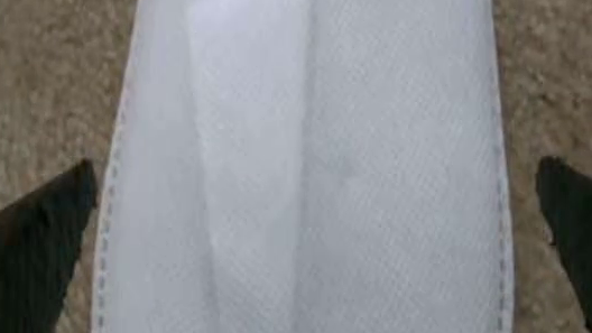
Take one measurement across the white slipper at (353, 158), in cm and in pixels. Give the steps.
True span ≈ 10.8 cm
Edges: (110, 158), (505, 158)
Apparent span = 505 − 110 = 395 px
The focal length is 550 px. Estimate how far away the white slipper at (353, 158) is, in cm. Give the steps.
Distance from the camera = focal length × true span ÷ apparent span = 550 × 10.8 ÷ 395 = 15.0 cm
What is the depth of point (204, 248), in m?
0.146
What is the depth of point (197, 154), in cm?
14.8
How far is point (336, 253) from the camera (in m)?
0.143
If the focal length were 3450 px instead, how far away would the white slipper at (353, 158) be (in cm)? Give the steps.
Distance from the camera = focal length × true span ÷ apparent span = 3450 × 10.8 ÷ 395 = 94.3 cm
